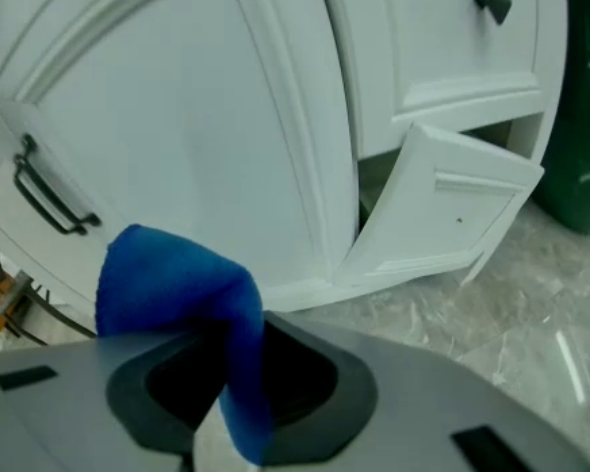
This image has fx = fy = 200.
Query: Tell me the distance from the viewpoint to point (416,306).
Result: 49.5 cm
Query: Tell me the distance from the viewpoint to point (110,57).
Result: 7.5 cm
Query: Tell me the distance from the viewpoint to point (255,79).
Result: 12.2 cm
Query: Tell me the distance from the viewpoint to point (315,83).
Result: 13.2 cm
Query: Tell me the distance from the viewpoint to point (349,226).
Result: 26.5 cm
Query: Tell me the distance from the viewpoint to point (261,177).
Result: 18.9 cm
